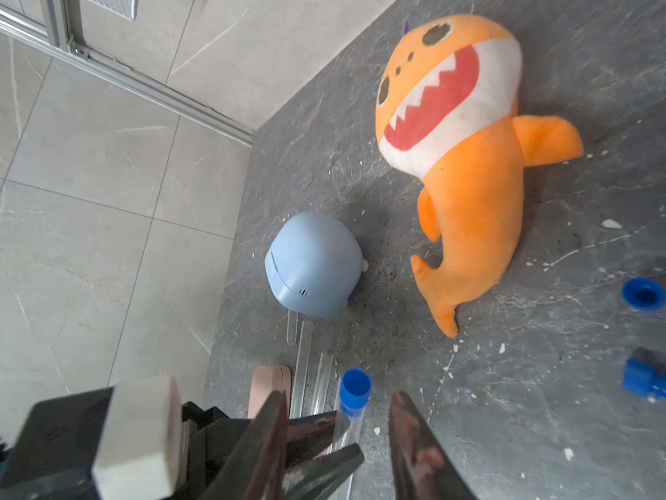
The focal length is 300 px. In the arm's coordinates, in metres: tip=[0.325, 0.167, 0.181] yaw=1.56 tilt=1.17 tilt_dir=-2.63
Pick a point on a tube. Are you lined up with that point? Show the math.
Tube: at (354, 389)
Spot straight below the gripper: (342, 403)
Offset right in the image ≈ -0.040 m (measured in the arm's xy plane; from this camera angle, the point appears right of the landing spot)
Offset up in the image ≈ 0.005 m
Image right, in the arm's axes = (cos(yaw), sin(yaw)) = (cos(1.56), sin(1.56)) = (0.011, 1.000)
Image up, in the arm's axes = (-sin(yaw), cos(yaw)) = (-1.000, 0.011)
Move = offset right × image right + offset up × image up = -0.040 × (0.011, 1.000) + 0.005 × (-1.000, 0.011) = (-0.005, -0.040) m
Target = tip + move = (0.325, 0.167) + (-0.005, -0.040) = (0.320, 0.127) m
Length of the move = √((-0.005)² + (-0.040)²) = 0.040 m
Lined up (within 0.02 m)? 0.040 ≥ 0.02, so no
